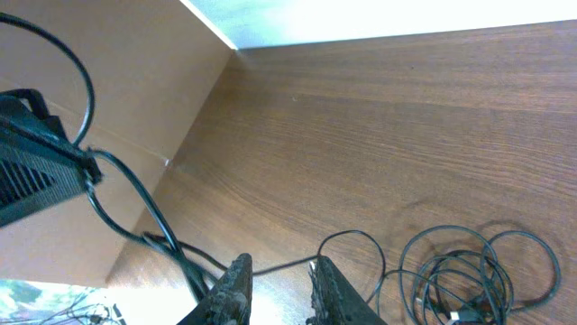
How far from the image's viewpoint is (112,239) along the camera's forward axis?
81.4 centimetres

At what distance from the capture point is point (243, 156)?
2.257ft

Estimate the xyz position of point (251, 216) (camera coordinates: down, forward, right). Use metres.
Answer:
(0.109, 0.593, -0.070)

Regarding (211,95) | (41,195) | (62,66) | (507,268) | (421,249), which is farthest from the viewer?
(211,95)

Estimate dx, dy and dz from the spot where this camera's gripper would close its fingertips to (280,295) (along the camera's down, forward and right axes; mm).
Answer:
(183, 383, -8)

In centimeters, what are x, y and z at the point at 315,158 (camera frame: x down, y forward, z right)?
(-0.7, 55.6, 5.7)

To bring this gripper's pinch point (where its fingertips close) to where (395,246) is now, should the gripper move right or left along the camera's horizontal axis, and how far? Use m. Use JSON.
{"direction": "right", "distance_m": 0.152}

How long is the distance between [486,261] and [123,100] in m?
0.826

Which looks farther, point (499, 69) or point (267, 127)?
point (267, 127)

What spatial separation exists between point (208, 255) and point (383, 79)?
1.622 ft

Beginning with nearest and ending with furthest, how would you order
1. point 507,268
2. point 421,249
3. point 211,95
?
point 507,268, point 421,249, point 211,95

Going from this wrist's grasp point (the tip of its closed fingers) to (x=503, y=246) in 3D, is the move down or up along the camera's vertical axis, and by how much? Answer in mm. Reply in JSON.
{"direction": "down", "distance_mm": 63}

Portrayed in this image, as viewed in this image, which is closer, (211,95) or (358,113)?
(358,113)

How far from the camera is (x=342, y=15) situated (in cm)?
59.2

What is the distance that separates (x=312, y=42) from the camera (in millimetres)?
716

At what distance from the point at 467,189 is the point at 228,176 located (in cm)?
48.3

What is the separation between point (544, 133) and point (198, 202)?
655 millimetres

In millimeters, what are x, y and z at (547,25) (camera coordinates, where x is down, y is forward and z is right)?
(-192, 409, 368)

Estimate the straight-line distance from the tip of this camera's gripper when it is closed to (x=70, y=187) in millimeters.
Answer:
118

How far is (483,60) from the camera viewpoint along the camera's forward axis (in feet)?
1.447

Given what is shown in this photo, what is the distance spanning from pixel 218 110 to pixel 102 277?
57.4 cm

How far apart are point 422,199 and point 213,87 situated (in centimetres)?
72.3

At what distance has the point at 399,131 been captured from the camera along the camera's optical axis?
476 mm

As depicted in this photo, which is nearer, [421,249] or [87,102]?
[421,249]

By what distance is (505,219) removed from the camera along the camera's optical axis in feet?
1.129

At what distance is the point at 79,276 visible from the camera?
0.776 meters

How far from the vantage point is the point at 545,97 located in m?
0.372
